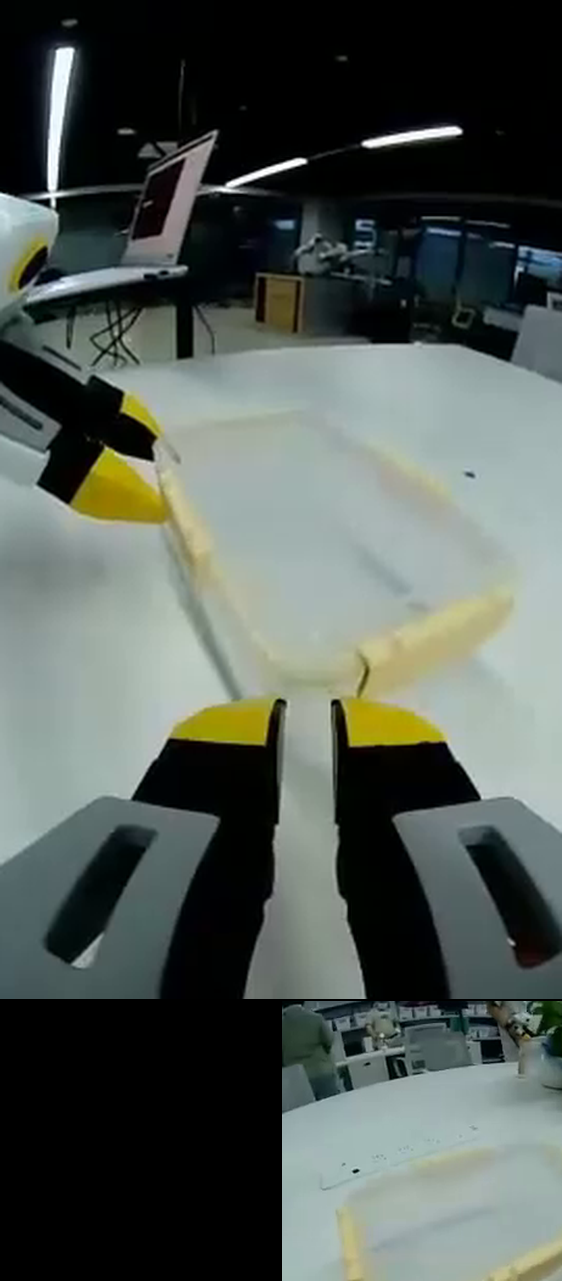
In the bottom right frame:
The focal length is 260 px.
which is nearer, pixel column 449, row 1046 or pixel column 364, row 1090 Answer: The nearer one is pixel column 364, row 1090.
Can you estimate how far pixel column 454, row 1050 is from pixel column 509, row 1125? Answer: Somewhere around 240.3 centimetres.
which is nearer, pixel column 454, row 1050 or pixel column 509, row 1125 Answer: Pixel column 509, row 1125 is in front.
